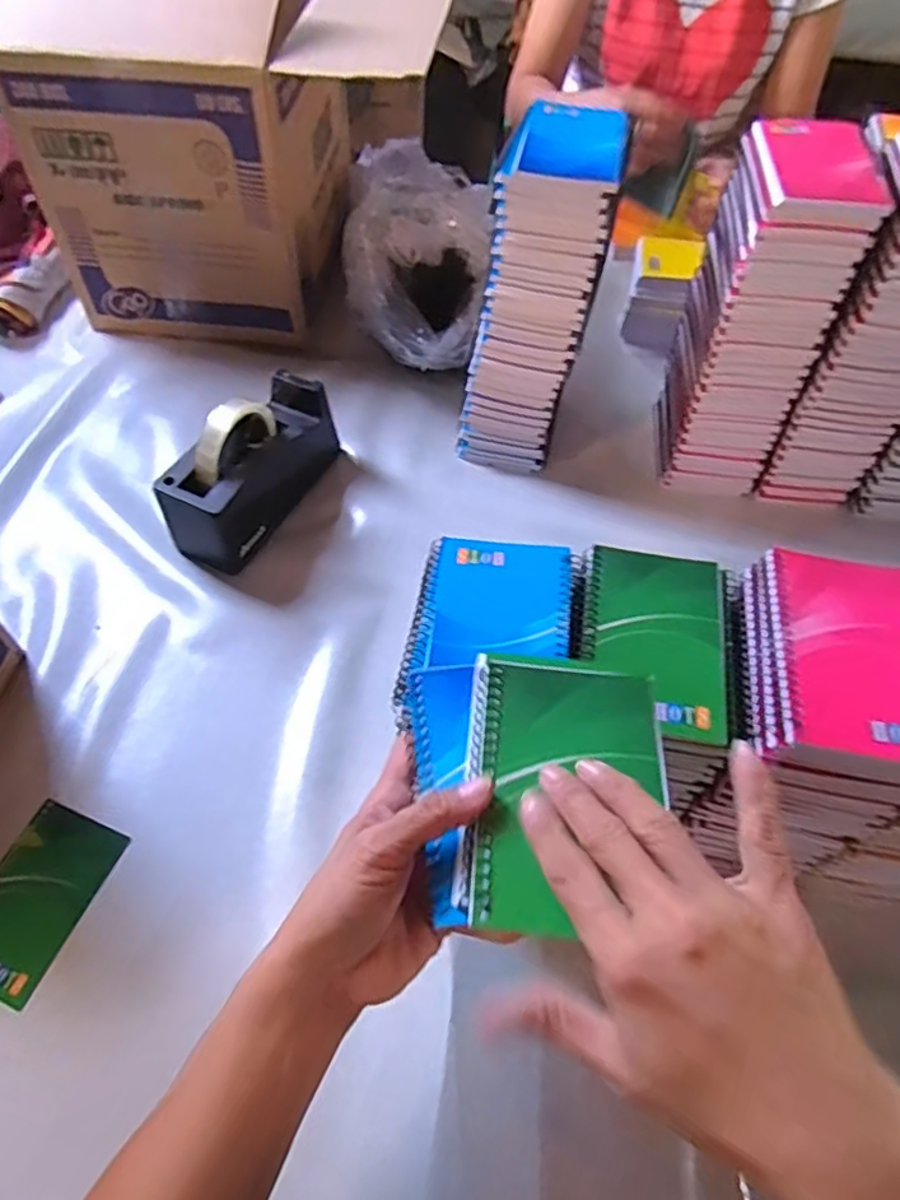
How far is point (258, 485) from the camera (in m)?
0.67
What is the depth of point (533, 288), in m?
0.62
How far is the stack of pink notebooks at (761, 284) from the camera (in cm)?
65.3
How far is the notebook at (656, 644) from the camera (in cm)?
43.5
